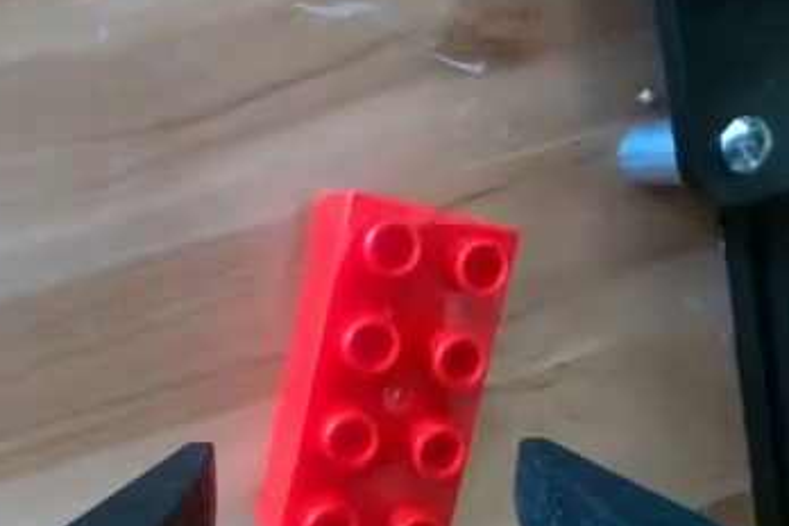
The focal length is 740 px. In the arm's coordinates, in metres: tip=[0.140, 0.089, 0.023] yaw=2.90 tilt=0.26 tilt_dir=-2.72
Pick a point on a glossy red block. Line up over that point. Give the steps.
Glossy red block: at (409, 273)
Where the gripper would land: (340, 426)
Error right in the image ≈ 0.012 m
Error up in the image ≈ 0.027 m
Image right, in the arm's axes = (cos(yaw), sin(yaw)) = (cos(2.90), sin(2.90)) = (-0.971, 0.239)
Image up, in the arm's axes = (-sin(yaw), cos(yaw)) = (-0.239, -0.971)
Move = error right * image right + error up * image up = 0.012 * (-0.971, 0.239) + 0.027 * (-0.239, -0.971) = (-0.018, -0.023) m
Target = tip + move = (0.140, 0.089) + (-0.018, -0.023) = (0.122, 0.066) m
Distance to move = sqrt((-0.018)^2 + (-0.023)^2) = 0.029 m
Lined up to begin with (within 0.02 m)? 0.029 >= 0.02, so no
